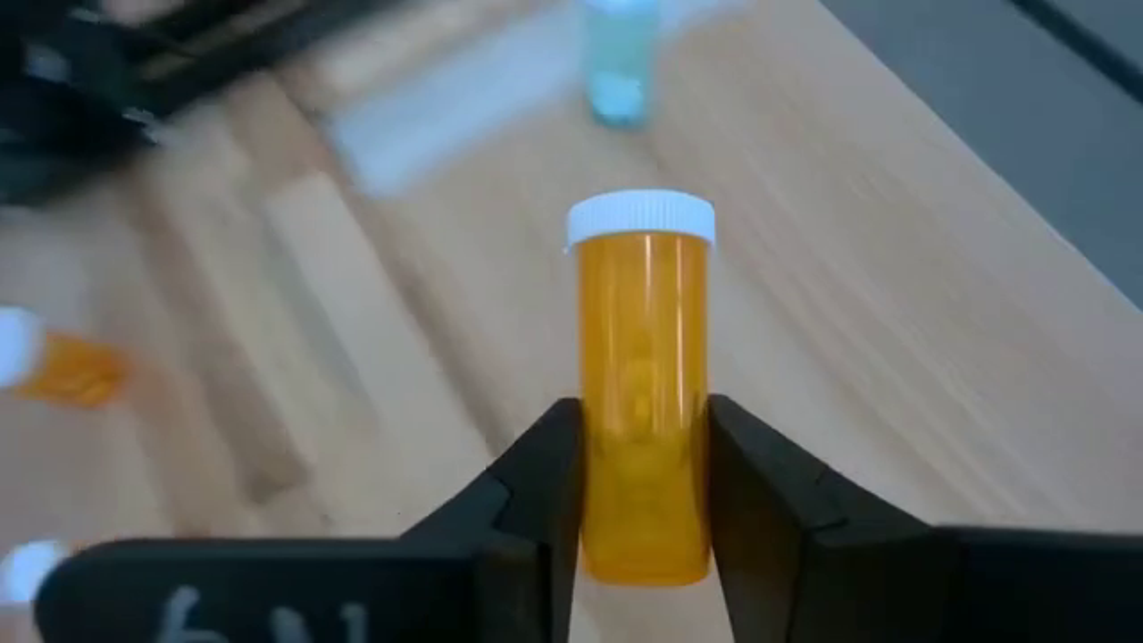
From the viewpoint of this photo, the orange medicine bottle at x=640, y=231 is 4 inches away.
